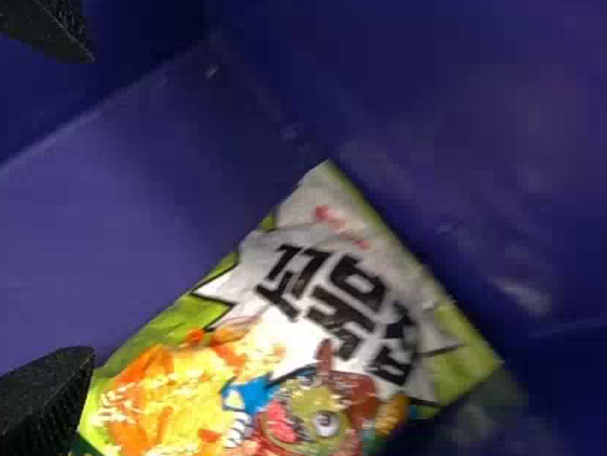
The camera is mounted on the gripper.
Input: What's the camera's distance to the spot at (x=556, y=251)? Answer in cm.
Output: About 28 centimeters.
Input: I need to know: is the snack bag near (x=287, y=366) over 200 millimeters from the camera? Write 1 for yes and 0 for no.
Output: 1
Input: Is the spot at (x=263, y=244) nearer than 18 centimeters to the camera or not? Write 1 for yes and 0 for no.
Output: 0
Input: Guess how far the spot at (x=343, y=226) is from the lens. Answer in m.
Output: Maybe 0.36 meters.
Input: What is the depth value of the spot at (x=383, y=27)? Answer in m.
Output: That's 0.27 meters.
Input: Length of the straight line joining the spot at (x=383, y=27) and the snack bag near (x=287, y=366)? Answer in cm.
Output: Best guess: 18 centimeters.
